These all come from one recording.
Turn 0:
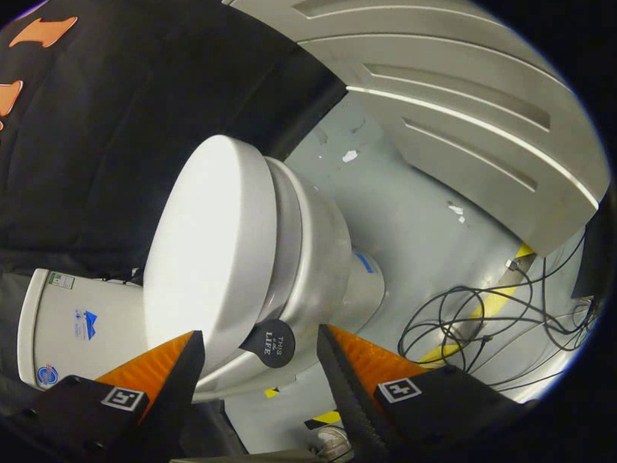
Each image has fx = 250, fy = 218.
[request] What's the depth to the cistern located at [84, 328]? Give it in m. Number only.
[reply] 0.329
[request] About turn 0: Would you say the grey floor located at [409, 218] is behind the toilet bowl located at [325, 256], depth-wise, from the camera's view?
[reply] yes
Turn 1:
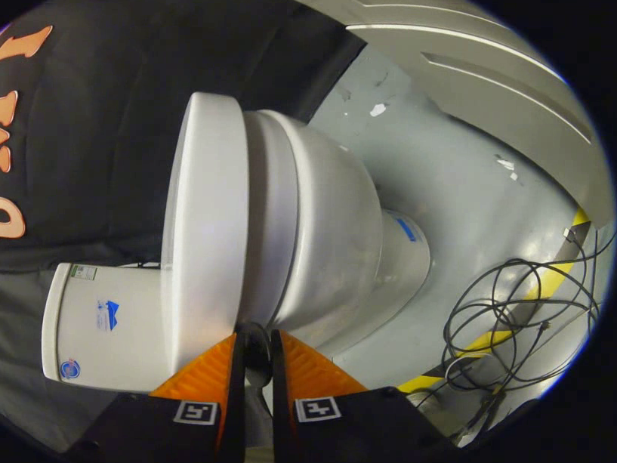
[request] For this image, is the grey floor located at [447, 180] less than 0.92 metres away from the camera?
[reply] yes
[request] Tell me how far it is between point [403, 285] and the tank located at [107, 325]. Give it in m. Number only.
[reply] 0.620
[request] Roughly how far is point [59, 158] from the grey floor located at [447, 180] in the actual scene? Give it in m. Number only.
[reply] 1.262
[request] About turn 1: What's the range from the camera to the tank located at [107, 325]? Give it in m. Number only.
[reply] 0.365
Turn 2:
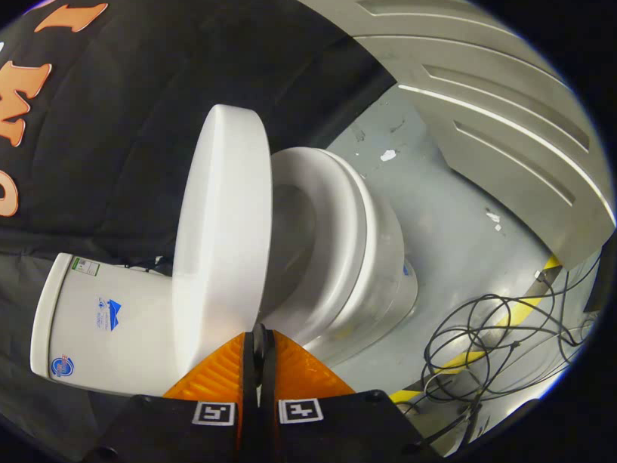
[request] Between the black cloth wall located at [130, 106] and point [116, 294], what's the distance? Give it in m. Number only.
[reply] 0.724
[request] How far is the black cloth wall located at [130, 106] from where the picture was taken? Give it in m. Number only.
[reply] 0.587
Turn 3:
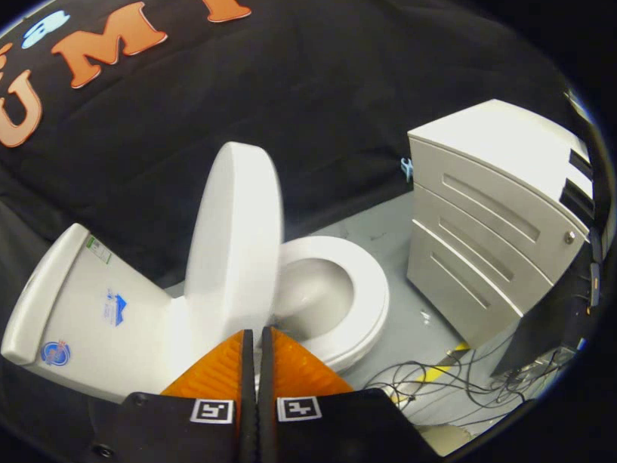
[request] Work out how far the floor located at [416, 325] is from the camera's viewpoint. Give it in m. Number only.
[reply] 0.747
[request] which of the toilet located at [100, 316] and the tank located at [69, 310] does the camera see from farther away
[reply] toilet
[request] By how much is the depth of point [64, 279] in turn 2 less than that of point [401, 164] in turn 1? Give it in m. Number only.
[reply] 0.254
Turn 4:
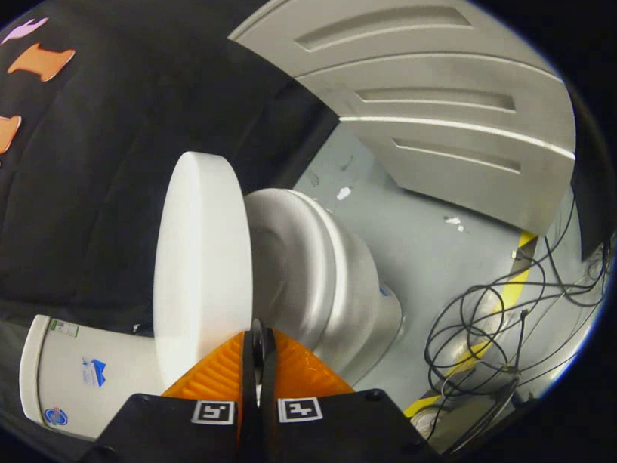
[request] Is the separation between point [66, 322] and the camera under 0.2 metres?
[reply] no
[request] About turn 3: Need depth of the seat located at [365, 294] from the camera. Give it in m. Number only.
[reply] 0.449
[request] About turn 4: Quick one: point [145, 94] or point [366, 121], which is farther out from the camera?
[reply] point [145, 94]
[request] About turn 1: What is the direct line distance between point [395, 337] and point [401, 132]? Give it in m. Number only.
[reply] 0.602
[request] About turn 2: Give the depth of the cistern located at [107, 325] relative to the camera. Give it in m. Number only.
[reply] 0.349
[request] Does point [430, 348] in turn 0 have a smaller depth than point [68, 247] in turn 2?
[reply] yes
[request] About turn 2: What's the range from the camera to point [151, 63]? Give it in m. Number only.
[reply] 0.509
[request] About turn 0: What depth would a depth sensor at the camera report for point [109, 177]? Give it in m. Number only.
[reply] 0.726
